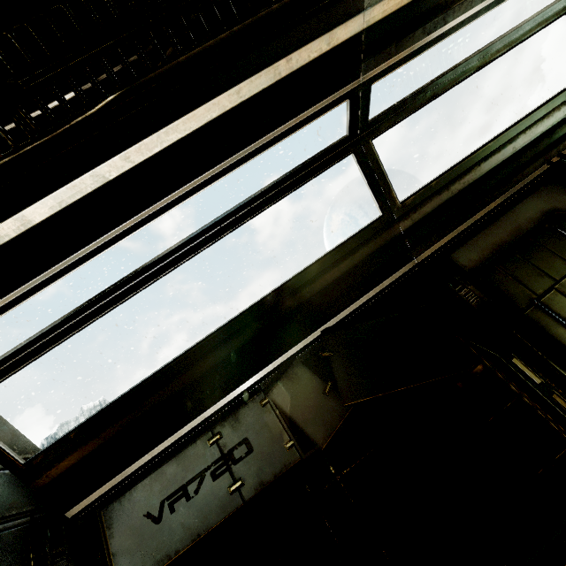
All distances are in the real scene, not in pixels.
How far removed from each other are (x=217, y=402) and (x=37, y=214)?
5.88 feet

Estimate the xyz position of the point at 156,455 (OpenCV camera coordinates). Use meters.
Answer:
(-1.04, 1.42, 2.33)

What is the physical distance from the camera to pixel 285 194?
7.30 ft

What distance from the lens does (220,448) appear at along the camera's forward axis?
2279 mm

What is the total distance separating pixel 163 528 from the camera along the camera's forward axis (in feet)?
6.93

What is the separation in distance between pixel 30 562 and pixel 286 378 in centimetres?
202

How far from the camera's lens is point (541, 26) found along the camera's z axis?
2.54 meters

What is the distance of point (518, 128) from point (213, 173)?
290 centimetres

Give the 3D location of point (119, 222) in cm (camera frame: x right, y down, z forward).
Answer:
(-97, -36, 167)

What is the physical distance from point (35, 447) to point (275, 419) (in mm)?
2008

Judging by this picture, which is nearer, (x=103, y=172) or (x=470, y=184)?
(x=103, y=172)

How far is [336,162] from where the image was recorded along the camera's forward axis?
89.9 inches

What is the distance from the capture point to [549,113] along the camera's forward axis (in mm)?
2727

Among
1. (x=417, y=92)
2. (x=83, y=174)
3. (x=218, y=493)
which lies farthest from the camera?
(x=417, y=92)

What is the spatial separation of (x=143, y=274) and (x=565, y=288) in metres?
3.37

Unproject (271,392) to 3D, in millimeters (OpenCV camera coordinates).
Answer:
(-101, 921, 2387)

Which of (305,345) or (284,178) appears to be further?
(305,345)

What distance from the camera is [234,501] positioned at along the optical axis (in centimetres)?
210

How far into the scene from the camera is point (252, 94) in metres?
1.58

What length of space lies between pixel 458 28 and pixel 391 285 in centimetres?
198

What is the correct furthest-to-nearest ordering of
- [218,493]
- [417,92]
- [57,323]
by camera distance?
1. [417,92]
2. [218,493]
3. [57,323]

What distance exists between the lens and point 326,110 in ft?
6.33

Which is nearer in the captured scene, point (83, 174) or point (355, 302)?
point (83, 174)
